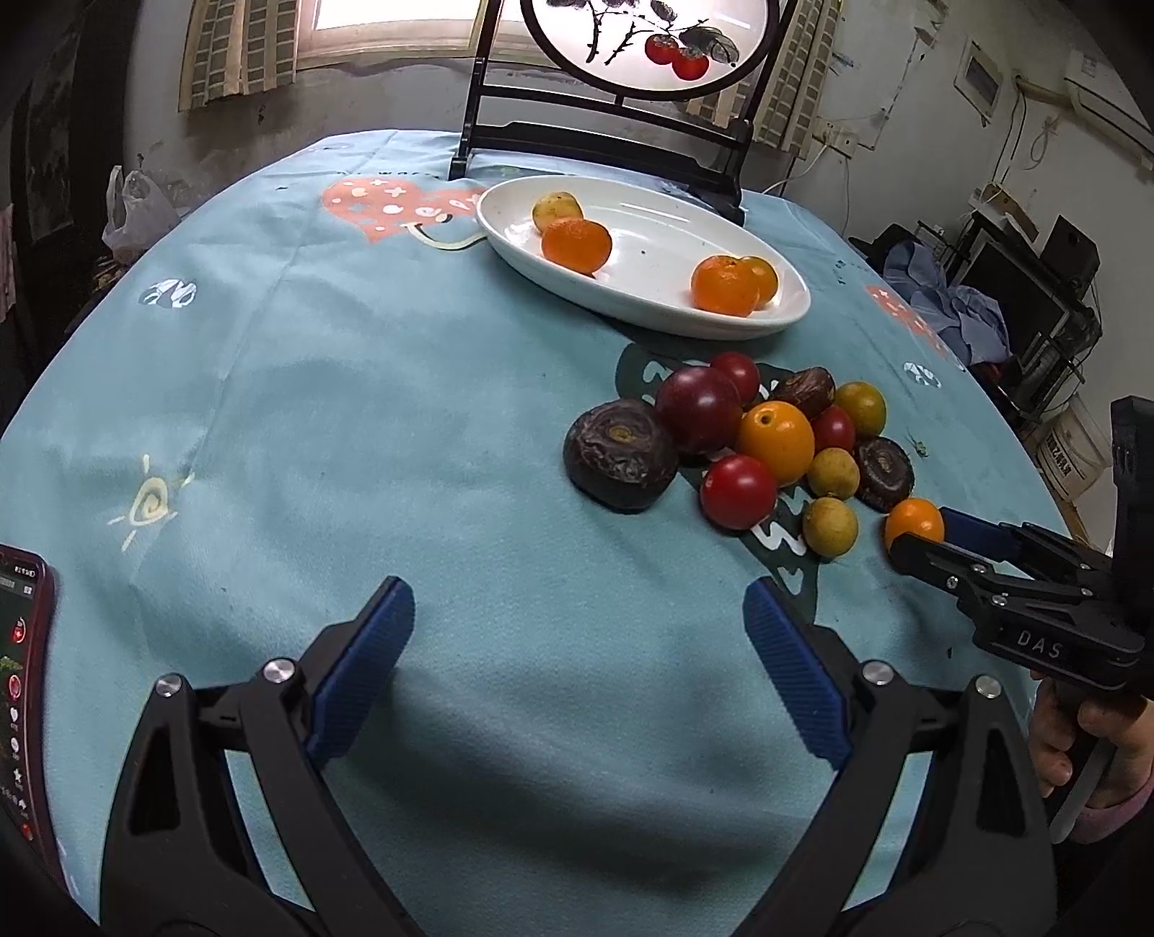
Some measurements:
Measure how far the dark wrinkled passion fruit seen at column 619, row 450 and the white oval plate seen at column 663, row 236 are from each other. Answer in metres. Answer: 0.291 m
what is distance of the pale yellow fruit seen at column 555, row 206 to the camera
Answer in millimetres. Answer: 287 mm
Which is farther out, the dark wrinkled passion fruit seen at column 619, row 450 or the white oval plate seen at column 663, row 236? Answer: the white oval plate
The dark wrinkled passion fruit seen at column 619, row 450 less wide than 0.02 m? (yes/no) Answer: no
